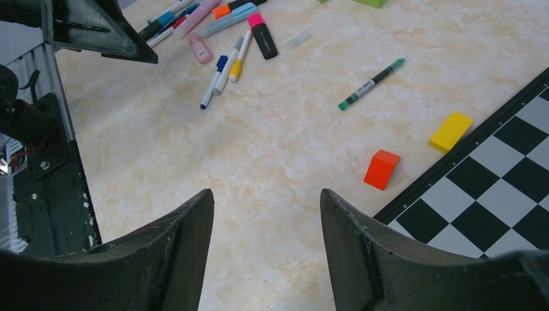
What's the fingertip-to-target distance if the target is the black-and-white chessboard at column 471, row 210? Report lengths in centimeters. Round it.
23 centimeters in a straight line.
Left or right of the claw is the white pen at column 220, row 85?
The answer is left.
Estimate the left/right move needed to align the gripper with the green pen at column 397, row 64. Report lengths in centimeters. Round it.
About 18 centimeters to the right.
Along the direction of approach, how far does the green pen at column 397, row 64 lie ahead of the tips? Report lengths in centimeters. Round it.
It's 27 centimeters.
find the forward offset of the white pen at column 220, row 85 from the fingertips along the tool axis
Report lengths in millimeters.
The white pen at column 220, row 85: 297 millimeters.
